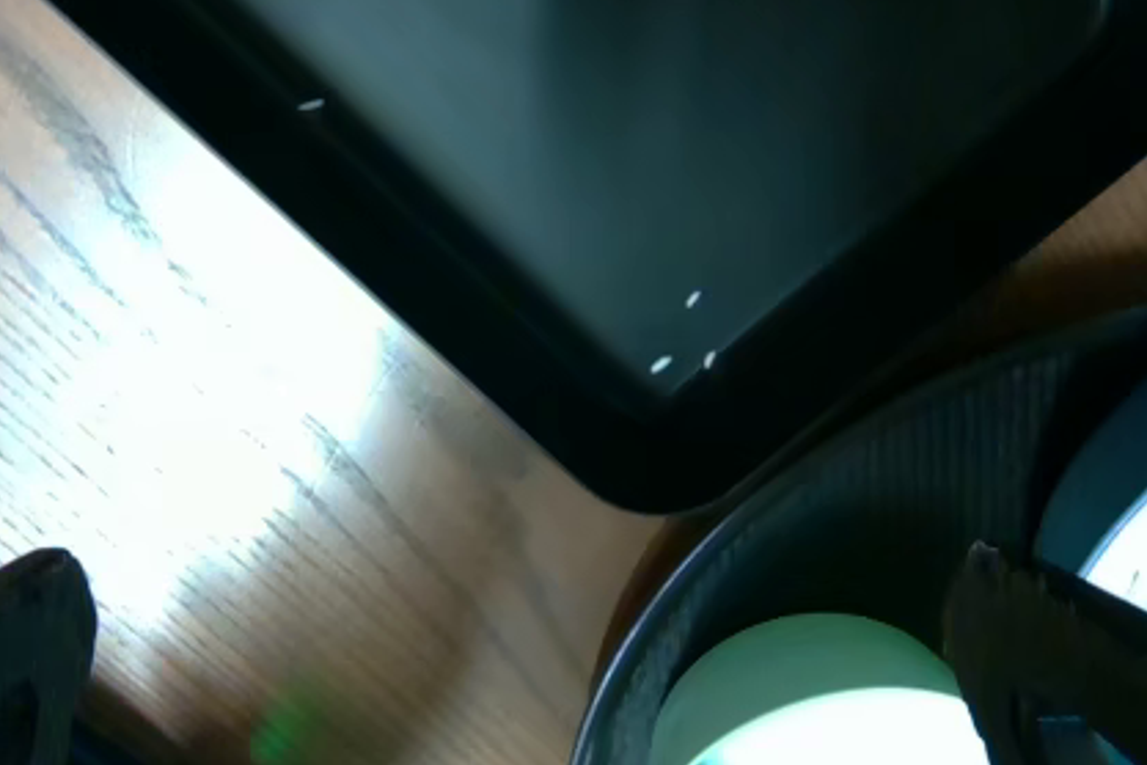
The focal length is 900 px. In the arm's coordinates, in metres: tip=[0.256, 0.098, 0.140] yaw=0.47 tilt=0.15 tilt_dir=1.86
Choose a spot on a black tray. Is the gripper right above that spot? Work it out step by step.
Black tray: pixel (823, 15)
Spot straight below the gripper: (502, 229)
Offset right in the picture ~ 0.081 m
Offset up in the picture ~ 0.058 m
Picture right, in the arm's axes = (cos(yaw), sin(yaw)) = (cos(0.47), sin(0.47)) = (0.892, 0.453)
Picture up, in the arm's axes = (-sin(yaw), cos(yaw)) = (-0.453, 0.892)
Move = offset right * picture right + offset up * picture up = 0.081 * (0.892, 0.453) + 0.058 * (-0.453, 0.892) = (0.046, 0.088) m
Target = tip + move = (0.256, 0.098) + (0.046, 0.088) = (0.302, 0.186) m
Length of the move = sqrt(0.046**2 + 0.088**2) = 0.099 m
Lined up (within 0.02 m)? 0.099 >= 0.02, so no
